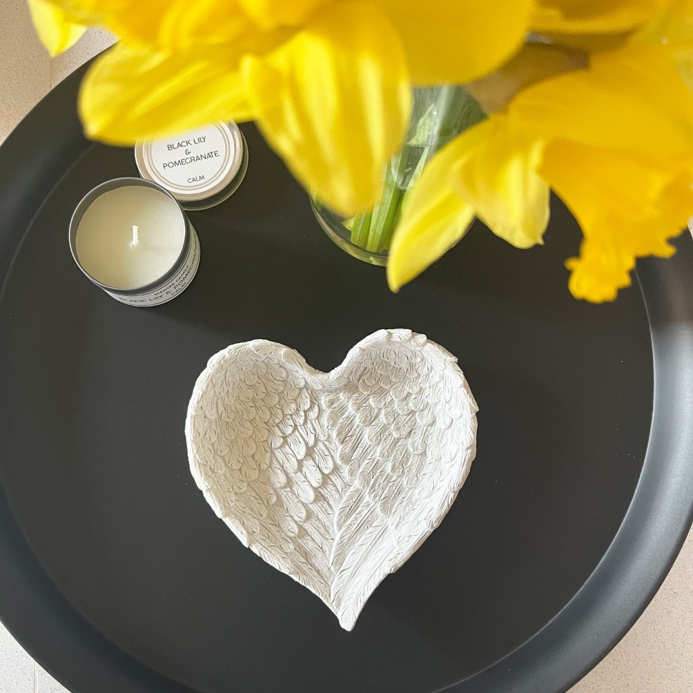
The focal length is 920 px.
From the camera, how far is the white wax candle at (130, 236)? Answer in metres.
0.488 m.
Does the candle tin lid at (197, 164) have a width larger than 0.1 m?
No.
What's the length of the vector from the clear glass vase at (402, 172) to the candle tin lid at (197, 164)? Answer in metres.
0.156 m.
whats closer to the camera the candle tin lid at (197, 164) or the clear glass vase at (402, 172)
The clear glass vase.
check: width of the white wax candle at (130, 236) < 0.032 m?
No.
How wide must the gripper open to fit around the candle tin at (159, 285)? Answer in metres.
0.059 m.
